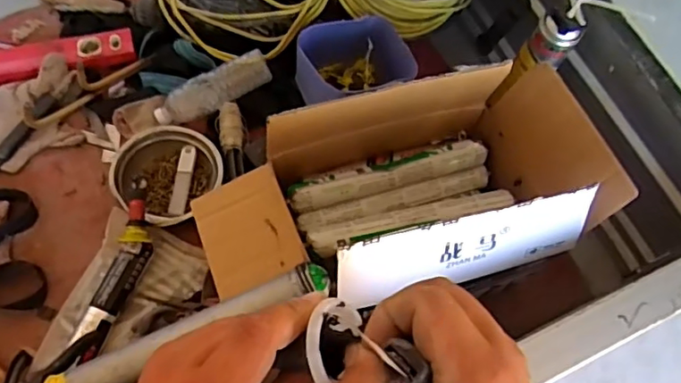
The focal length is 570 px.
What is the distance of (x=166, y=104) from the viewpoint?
1.033m

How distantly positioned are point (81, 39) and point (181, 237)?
45.8 cm

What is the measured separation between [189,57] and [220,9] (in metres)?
0.110

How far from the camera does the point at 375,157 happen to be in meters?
0.941

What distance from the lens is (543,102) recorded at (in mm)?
843

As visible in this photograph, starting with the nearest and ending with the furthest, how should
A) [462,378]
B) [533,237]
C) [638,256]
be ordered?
1. [462,378]
2. [533,237]
3. [638,256]

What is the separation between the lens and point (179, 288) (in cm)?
92.2

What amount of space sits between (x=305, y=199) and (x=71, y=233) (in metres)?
0.421

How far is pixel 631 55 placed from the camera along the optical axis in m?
0.836

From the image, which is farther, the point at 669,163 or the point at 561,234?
the point at 669,163

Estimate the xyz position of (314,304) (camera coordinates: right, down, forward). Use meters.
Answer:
(-0.014, 0.061, 0.309)

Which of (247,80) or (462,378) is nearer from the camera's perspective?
(462,378)

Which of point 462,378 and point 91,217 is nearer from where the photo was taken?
point 462,378

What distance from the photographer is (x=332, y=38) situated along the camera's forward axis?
1.020 meters

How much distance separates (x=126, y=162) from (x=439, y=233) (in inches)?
22.69

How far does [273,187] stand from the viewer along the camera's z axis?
0.819 m

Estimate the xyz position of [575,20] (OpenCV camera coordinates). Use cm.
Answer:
(33.9, -24.6, 83.4)

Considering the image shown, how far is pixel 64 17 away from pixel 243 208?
63.8cm

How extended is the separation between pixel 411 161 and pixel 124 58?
1.927ft

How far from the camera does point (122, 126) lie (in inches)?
41.41

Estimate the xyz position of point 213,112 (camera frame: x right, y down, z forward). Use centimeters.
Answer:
(-23.2, -14.4, 104.6)

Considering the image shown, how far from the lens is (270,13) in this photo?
1049 mm

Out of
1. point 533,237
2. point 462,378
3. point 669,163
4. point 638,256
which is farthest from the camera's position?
point 638,256
